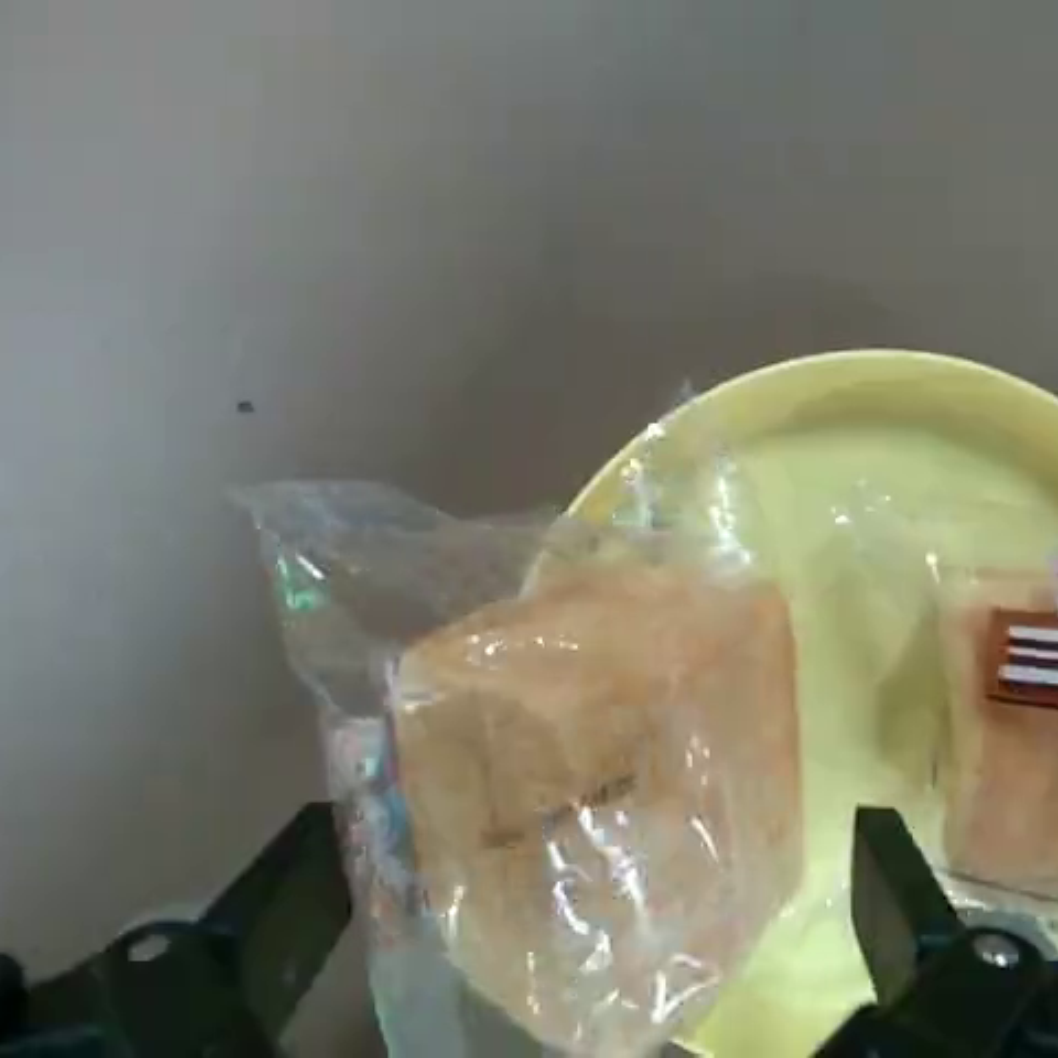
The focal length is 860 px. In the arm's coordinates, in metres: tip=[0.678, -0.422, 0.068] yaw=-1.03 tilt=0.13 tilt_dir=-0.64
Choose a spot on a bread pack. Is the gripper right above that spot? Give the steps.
Bread pack: at (596, 728)
Where the gripper would land: (606, 818)
Error right in the picture ≈ -0.002 m
Error up in the picture ≈ 0.021 m
Picture right, in the arm's axes = (cos(yaw), sin(yaw)) = (cos(-1.03), sin(-1.03)) = (0.515, -0.857)
Picture up, in the arm's axes = (-sin(yaw), cos(yaw)) = (0.857, 0.515)
Move = error right × picture right + error up × picture up = -0.002 × (0.515, -0.857) + 0.021 × (0.857, 0.515) = (0.017, 0.013) m
New position = tip + move = (0.678, -0.422) + (0.017, 0.013) = (0.695, -0.409) m
Length of the move = √(0.017² + 0.013²) = 0.021 m
Lined up (within 0.02 m)? 0.021 ≥ 0.02, so no
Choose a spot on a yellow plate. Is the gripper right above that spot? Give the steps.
Yellow plate: at (832, 428)
Where the gripper would land: (606, 818)
Error right in the picture ≈ 0.060 m
Error up in the picture ≈ 0.073 m
Picture right, in the arm's axes = (cos(yaw), sin(yaw)) = (cos(-1.03), sin(-1.03)) = (0.515, -0.857)
Picture up, in the arm's axes = (-sin(yaw), cos(yaw)) = (0.857, 0.515)
Move = error right × picture right + error up × picture up = 0.060 × (0.515, -0.857) + 0.073 × (0.857, 0.515) = (0.093, -0.014) m
New position = tip + move = (0.678, -0.422) + (0.093, -0.014) = (0.771, -0.436) m
Length of the move = √(0.093² + (-0.014)²) = 0.094 m
Lined up (within 0.02 m)? 0.094 ≥ 0.02, so no
